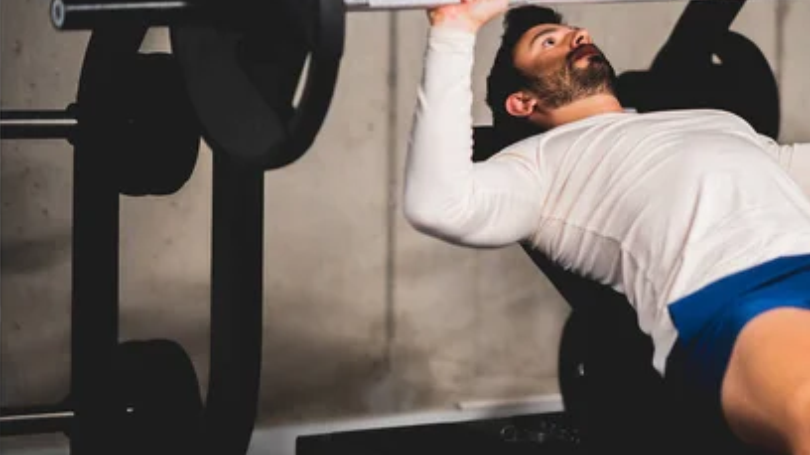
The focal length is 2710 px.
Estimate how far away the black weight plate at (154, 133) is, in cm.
424.4
